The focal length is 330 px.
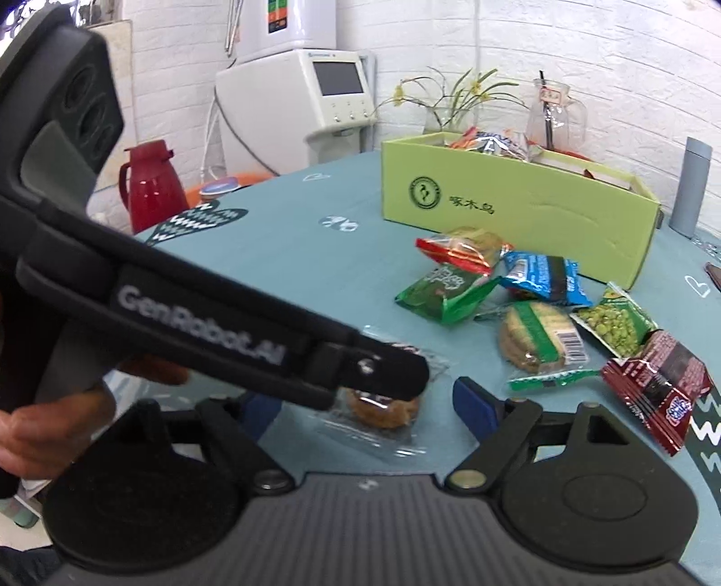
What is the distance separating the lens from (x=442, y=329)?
21.9cm

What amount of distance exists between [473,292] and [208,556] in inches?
7.84

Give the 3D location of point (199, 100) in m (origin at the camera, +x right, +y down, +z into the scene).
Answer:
(-0.571, -0.658, 0.861)

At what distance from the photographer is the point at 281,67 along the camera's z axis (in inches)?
25.82

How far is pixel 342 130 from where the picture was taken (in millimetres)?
784

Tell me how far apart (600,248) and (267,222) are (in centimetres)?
36.0

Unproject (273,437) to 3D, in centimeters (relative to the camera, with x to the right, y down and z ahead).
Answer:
(-4.9, 6.9, 15.3)

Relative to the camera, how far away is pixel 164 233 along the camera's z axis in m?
0.384

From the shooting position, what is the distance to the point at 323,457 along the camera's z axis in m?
0.145

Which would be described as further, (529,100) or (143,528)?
(529,100)

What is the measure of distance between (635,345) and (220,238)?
409 mm

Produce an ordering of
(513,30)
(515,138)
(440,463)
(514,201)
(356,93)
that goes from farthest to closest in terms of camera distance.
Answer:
(356,93) → (513,30) → (515,138) → (514,201) → (440,463)

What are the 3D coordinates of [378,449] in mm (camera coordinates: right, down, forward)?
(3, 71, 149)

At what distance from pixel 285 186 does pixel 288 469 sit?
1.550 feet

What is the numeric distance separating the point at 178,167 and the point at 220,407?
1124 millimetres

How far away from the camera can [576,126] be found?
20.07 inches

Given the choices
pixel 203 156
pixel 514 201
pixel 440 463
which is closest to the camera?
pixel 440 463

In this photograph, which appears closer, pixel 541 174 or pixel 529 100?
pixel 541 174

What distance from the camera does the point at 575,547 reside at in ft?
0.110

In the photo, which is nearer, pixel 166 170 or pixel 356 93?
pixel 166 170

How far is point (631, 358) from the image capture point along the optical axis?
15.0 cm

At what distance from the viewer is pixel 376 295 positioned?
253 millimetres

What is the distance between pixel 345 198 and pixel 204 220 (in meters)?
0.199
